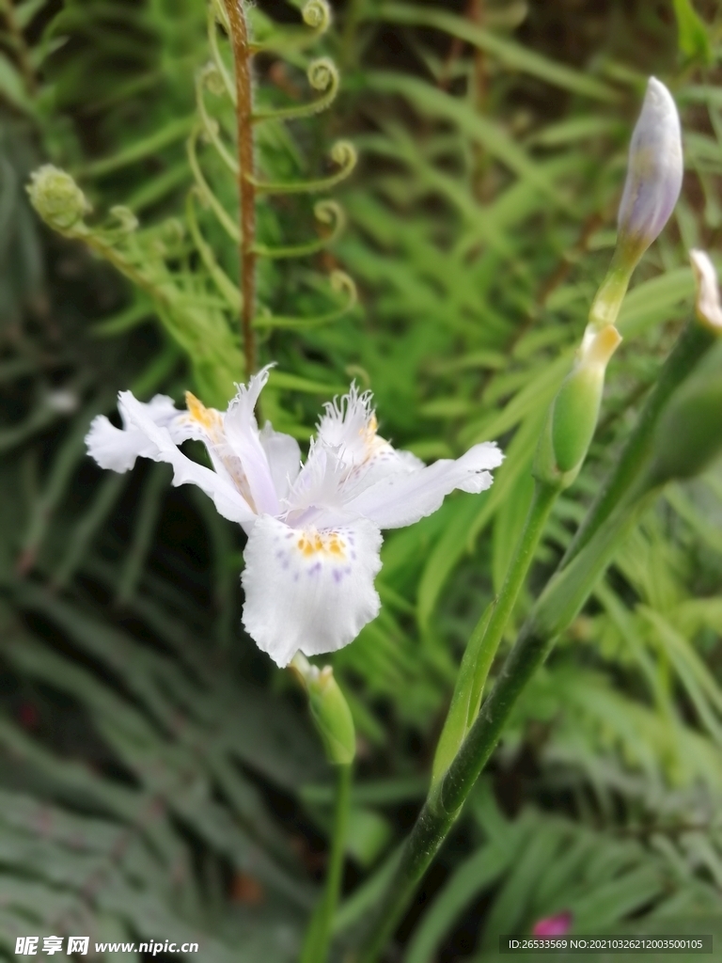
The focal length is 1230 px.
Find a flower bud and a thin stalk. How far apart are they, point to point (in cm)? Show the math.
Flower bud: at (643, 197), depth ≈ 13.3 cm
Thin stalk: at (489, 635), depth ≈ 13.7 cm
Difference across the image ≈ 5.1 cm
Depth difference = 13.7 − 13.3 = 0.4 cm
Distance = √(difference across the image² + depth difference²) = √(5.1² + 0.4²) = 5.1 cm
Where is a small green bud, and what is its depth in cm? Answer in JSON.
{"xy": [574, 409], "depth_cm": 12.9}
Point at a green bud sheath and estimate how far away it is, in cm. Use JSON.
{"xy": [328, 711], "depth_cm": 15.5}
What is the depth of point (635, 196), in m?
0.133
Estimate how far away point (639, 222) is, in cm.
13.4
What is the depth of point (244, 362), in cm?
18.1
